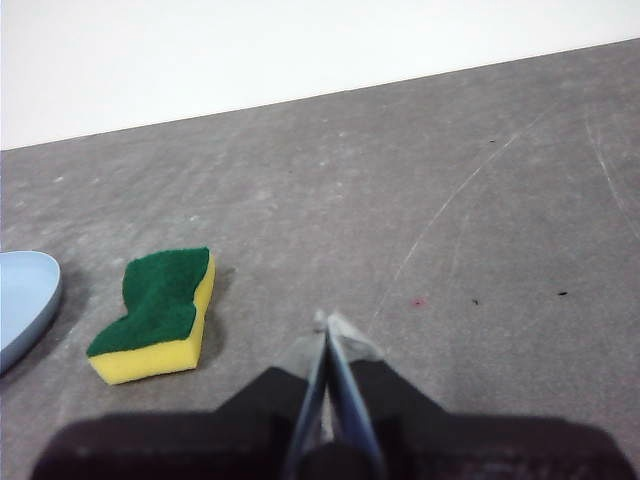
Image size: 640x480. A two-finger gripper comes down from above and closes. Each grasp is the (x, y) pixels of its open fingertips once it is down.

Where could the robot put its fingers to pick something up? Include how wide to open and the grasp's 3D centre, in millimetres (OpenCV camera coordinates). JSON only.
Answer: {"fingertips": [[117, 316], [221, 299]], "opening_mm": 83, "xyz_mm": [-120, 53, 342]}

